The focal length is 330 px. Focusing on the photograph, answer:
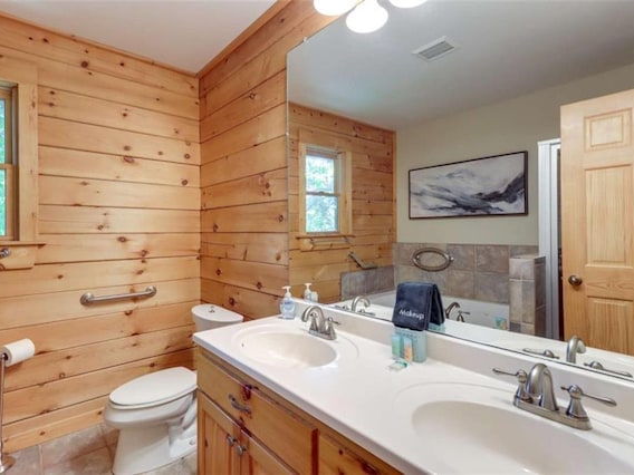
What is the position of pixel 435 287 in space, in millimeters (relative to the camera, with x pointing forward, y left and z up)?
(1181, -410, -172)

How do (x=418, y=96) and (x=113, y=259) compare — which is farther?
(x=113, y=259)

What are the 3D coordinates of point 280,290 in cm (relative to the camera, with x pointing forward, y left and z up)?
(183, 20, -29)

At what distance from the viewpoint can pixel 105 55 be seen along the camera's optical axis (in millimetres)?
2119

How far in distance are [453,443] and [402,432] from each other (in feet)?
0.65

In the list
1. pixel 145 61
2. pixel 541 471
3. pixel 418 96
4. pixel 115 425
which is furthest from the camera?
pixel 145 61

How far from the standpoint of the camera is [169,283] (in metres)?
2.39

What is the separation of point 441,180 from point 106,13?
6.49 ft

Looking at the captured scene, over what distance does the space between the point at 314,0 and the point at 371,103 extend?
1.79 feet

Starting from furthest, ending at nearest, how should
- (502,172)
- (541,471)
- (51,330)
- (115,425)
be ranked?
(51,330) → (115,425) → (502,172) → (541,471)

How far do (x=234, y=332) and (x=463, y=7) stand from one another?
1.49m

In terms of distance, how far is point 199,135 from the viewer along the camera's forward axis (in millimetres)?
2543

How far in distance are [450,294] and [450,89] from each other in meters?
0.72

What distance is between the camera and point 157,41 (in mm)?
2053

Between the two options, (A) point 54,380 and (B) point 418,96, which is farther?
(A) point 54,380

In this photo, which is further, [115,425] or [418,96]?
[115,425]

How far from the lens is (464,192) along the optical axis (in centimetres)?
117

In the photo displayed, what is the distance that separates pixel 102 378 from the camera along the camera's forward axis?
2115mm

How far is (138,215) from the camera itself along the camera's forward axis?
2253mm

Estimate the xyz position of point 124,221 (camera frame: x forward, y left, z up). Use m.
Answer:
(2.19, 1.30, 0.11)

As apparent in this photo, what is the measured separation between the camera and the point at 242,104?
2.07 meters

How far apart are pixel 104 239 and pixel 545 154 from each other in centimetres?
234

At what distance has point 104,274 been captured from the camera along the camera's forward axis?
6.95 ft
